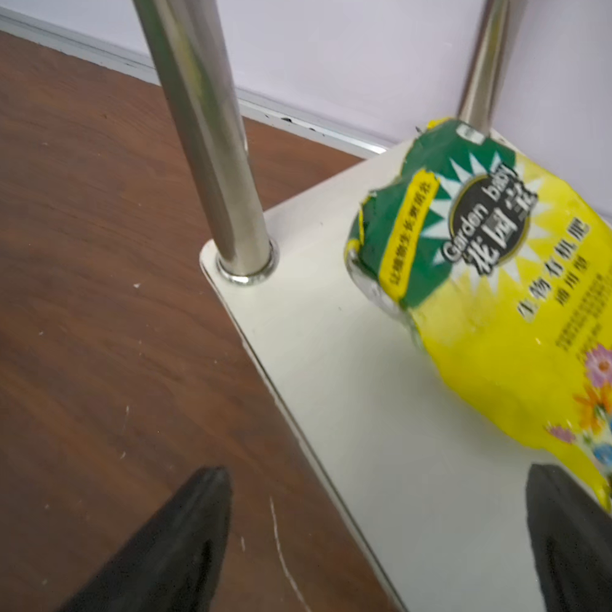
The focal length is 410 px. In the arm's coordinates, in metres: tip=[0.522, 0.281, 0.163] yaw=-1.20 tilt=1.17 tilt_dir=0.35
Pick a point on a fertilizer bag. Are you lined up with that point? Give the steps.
Fertilizer bag: pixel (520, 299)
Spot straight below the gripper: (338, 563)
Offset right in the image ≈ 0.065 m
Offset up in the image ≈ 0.069 m
Image right, in the arm's axes = (cos(yaw), sin(yaw)) = (cos(-1.20), sin(-1.20)) = (0.362, -0.932)
Image up, in the arm's axes = (-sin(yaw), cos(yaw)) = (0.932, 0.362)
Move = offset right × image right + offset up × image up = 0.065 × (0.362, -0.932) + 0.069 × (0.932, 0.362) = (0.088, -0.036) m
Goal = tip + move = (0.522, 0.281) + (0.088, -0.036) = (0.610, 0.245) m
Distance to move = √(0.088² + (-0.036)²) = 0.095 m
Lined up (within 0.02 m)? 0.095 ≥ 0.02, so no
